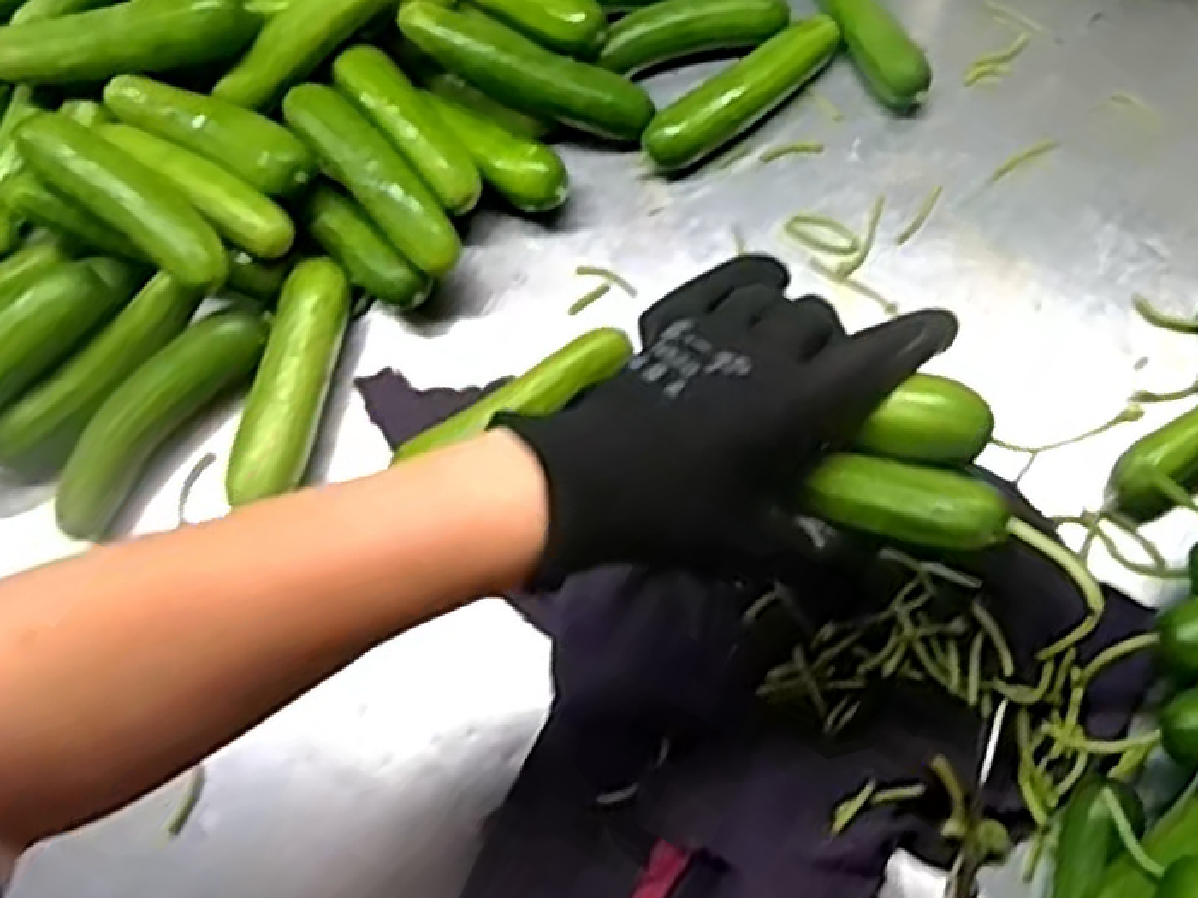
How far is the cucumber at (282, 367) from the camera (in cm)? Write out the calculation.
Edge pixels: (322, 256), (254, 502)
Actual span ≈ 12.0 cm
Span in pixels = √((322 - 254)² + (502 - 256)²) = 255 px
Focal length ≈ 1180 px
Distance from the camera = focal length × actual span / span in pixels = 1180 × 12.0 / 255 = 55.5 cm
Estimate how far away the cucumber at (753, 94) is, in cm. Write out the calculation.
Edge pixels: (648, 159), (839, 30)
Actual span ≈ 12.2 cm
Span in pixels = √((839 - 648)² + (159 - 30)²) = 230 px
Distance from the camera = focal length × actual span / span in pixels = 1180 × 12.2 / 230 = 62.6 cm
